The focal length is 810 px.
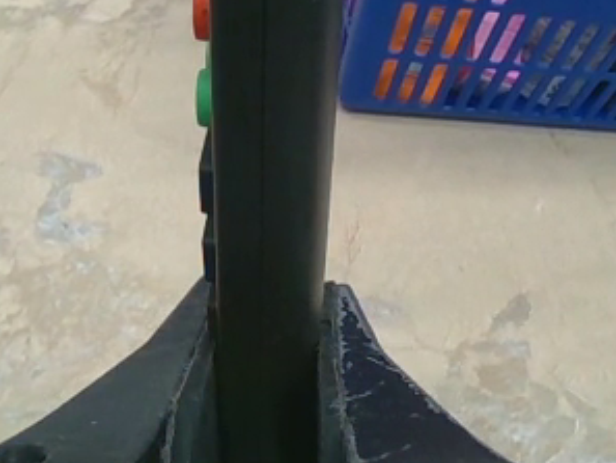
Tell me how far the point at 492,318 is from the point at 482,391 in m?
0.043

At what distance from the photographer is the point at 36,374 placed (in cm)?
35.2

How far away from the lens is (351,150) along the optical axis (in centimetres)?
47.0

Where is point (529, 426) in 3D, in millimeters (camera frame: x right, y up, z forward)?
(106, -92, 390)

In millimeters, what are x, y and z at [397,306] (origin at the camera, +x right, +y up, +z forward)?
(45, -37, 413)

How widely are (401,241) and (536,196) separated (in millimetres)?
99

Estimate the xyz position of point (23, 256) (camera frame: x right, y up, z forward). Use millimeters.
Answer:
(-133, -11, 383)

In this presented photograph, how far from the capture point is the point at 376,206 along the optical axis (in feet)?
1.473

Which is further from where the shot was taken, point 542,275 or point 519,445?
point 542,275

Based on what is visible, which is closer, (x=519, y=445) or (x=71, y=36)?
(x=519, y=445)

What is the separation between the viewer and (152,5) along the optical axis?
0.506 meters

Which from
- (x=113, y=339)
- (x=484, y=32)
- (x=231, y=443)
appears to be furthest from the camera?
(x=484, y=32)

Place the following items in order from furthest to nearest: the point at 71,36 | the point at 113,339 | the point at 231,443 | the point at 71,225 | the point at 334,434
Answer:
the point at 71,36 → the point at 71,225 → the point at 113,339 → the point at 231,443 → the point at 334,434

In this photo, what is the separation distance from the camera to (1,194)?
40.0 cm

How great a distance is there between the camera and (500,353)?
1.348ft

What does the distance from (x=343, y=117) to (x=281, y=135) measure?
402 millimetres

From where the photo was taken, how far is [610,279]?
1.495 ft

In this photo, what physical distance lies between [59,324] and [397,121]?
0.235m

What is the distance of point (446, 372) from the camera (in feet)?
1.304

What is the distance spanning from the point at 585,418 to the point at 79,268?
255 mm

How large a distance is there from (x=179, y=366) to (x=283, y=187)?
0.092 ft

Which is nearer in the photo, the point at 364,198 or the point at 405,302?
the point at 405,302

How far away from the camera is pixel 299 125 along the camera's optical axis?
0.086 metres
